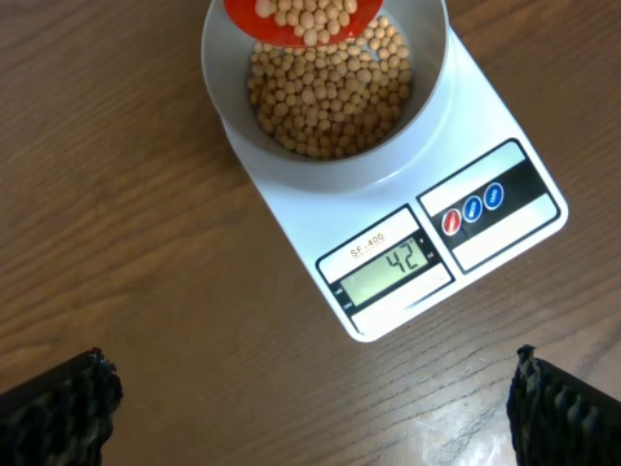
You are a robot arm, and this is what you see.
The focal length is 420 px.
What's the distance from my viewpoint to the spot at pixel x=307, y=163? 21.2 centimeters
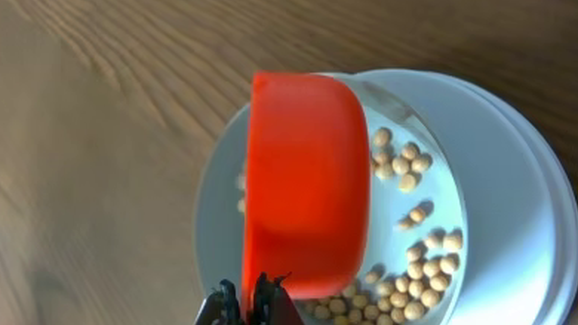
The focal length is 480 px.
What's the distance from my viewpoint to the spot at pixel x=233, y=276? 22.3 centimeters
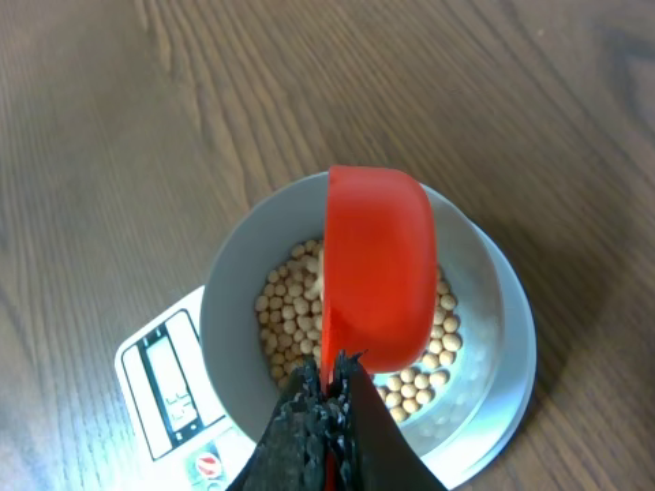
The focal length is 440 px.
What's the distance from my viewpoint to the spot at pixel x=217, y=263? 19.1 centimeters
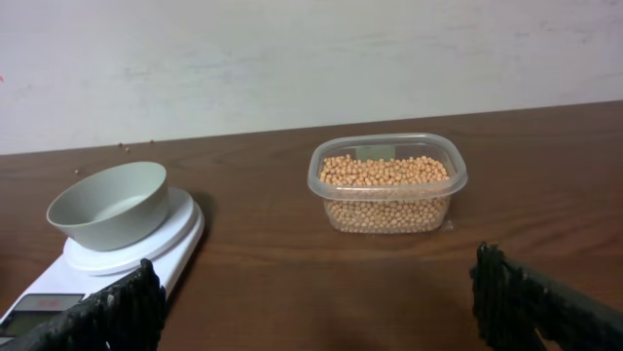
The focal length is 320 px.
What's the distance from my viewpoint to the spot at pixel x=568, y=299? 6.2 centimeters
